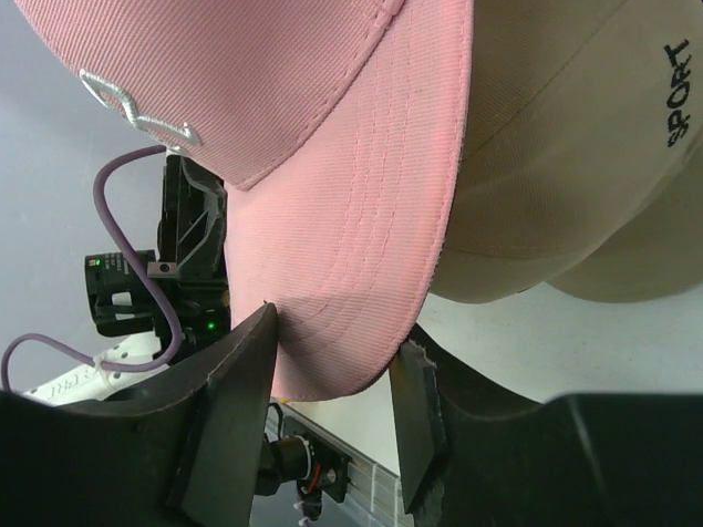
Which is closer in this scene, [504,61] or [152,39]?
[152,39]

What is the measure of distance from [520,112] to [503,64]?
0.017m

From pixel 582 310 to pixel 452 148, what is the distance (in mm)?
299

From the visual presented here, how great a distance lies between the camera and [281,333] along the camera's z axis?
0.148m

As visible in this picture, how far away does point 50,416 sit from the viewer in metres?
0.041

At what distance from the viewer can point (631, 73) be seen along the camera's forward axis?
0.495 ft

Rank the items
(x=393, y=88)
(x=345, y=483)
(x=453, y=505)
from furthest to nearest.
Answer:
(x=345, y=483)
(x=393, y=88)
(x=453, y=505)

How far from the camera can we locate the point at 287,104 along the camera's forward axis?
0.125 meters

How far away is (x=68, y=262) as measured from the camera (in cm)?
77.0

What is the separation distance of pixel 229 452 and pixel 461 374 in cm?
5.2

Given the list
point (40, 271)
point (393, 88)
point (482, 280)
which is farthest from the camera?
point (40, 271)

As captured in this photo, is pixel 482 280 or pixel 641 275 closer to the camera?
pixel 482 280

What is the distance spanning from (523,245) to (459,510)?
12.7 cm

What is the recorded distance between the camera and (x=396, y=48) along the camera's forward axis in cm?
10.5

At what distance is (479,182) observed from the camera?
16.0 cm

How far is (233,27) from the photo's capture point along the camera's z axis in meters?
0.110

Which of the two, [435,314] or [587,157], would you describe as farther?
[435,314]

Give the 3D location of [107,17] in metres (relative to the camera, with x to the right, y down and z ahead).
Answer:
(-0.059, -0.060, 0.106)

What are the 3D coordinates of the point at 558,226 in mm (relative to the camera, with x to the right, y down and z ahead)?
(81, -15, 169)

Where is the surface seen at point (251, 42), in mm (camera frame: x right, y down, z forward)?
(-26, -58, 113)

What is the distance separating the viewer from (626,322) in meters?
0.314

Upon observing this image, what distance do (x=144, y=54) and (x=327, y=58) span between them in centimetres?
4.8

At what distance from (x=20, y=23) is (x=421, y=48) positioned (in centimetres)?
91.4
